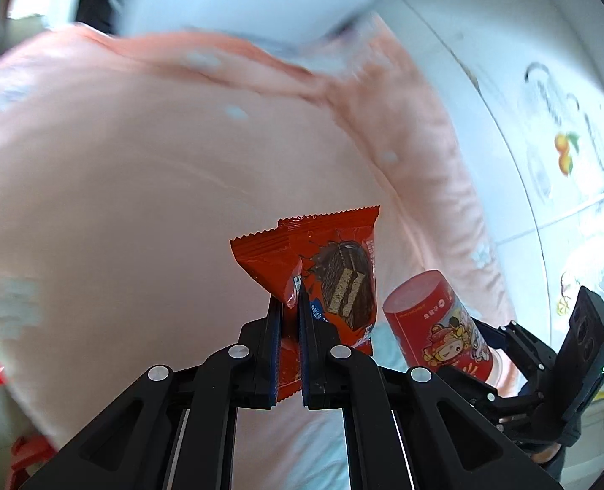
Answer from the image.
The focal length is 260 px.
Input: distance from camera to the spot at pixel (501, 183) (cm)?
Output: 32.0
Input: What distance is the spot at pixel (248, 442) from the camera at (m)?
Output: 0.158
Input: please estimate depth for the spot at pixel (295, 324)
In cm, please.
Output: 11.4
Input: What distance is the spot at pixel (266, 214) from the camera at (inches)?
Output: 9.3
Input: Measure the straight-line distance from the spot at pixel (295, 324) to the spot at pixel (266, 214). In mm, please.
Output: 142
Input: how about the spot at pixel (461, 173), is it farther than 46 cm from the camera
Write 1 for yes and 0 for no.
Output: 0
